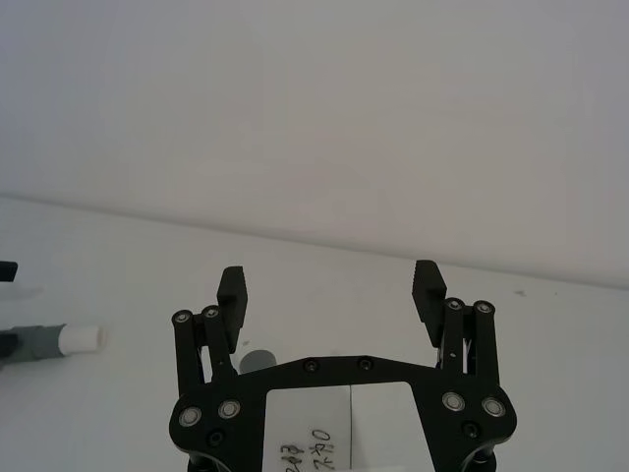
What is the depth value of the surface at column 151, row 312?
34.0 cm
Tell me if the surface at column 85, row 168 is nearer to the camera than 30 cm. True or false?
false
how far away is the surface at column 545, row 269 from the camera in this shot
41.4 cm
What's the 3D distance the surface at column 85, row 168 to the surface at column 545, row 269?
53.4 cm
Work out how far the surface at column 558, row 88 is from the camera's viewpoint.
32.5 cm
